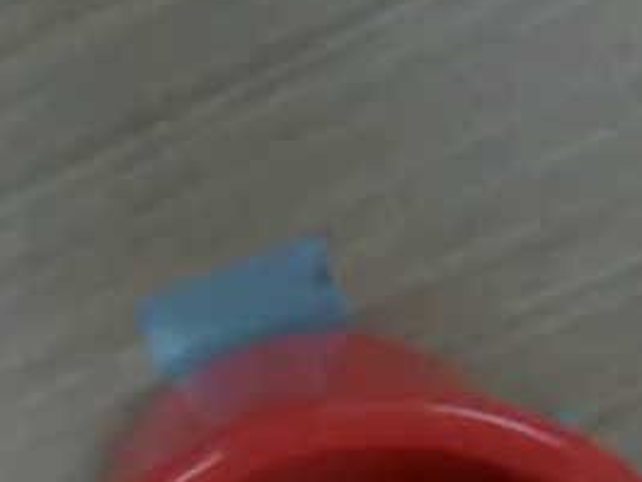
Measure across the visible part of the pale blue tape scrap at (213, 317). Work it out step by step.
Real size: about 3.3 cm
Opposite edges: (146, 340), (332, 277)
Size in pixels = sqrt((332 - 146)^2 + (340 - 277)^2) = 196 px
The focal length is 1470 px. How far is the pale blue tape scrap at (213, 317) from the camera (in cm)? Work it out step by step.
Depth = focal length * real size / size in pixels = 1470 * 3.3 / 196 = 24.8 cm
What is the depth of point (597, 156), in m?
0.25
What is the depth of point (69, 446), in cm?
25.6
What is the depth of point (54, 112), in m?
0.24
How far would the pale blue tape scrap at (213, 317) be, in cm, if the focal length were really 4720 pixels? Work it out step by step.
Depth = focal length * real size / size in pixels = 4720 * 3.3 / 196 = 79.5 cm
